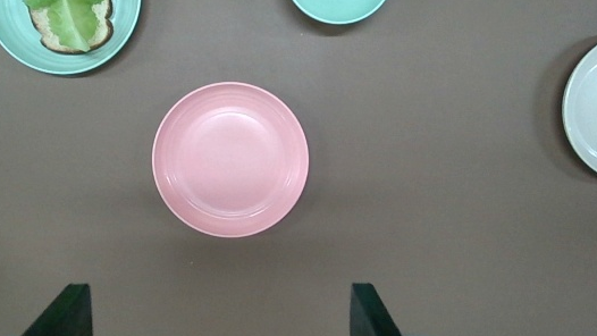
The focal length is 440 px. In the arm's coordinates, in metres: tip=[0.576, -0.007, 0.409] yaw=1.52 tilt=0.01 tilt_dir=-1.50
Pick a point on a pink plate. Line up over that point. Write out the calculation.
Pink plate: at (229, 148)
Where the gripper would land: (246, 146)
Gap right in the picture ≈ -0.021 m
Gap up in the picture ≈ -0.001 m
Picture right, in the arm's axes = (cos(yaw), sin(yaw)) = (cos(1.52), sin(1.52)) = (0.051, 0.999)
Picture up, in the arm's axes = (-sin(yaw), cos(yaw)) = (-0.999, 0.051)
Move = gap right × picture right + gap up × picture up = -0.021 × (0.051, 0.999) + (-0.001) × (-0.999, 0.051) = (0.000, -0.021) m
Goal = tip + move = (0.576, -0.007) + (0.000, -0.021) = (0.576, -0.028) m
Length of the move = √(0.000² + (-0.021)²) = 0.021 m
Lined up before moving (within 0.02 m)? 0.021 ≥ 0.02, so no
